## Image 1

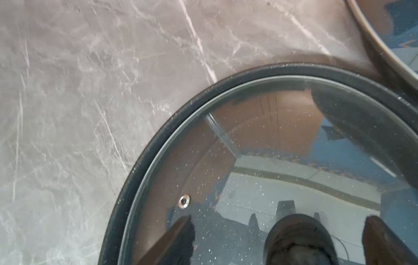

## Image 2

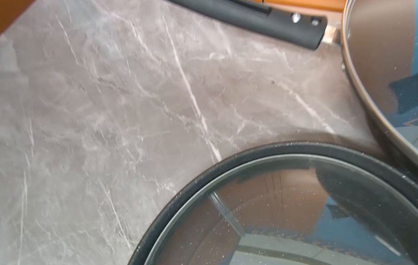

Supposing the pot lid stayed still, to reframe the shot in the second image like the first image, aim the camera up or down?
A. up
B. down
B
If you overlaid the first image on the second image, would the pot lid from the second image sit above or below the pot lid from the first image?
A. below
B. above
A
